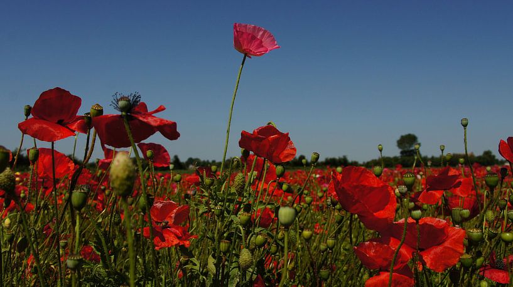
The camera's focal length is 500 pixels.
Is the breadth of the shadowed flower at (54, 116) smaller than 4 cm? no
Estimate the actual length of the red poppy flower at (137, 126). approx. 7.3 cm
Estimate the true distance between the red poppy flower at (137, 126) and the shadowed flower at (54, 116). approx. 11.5 cm
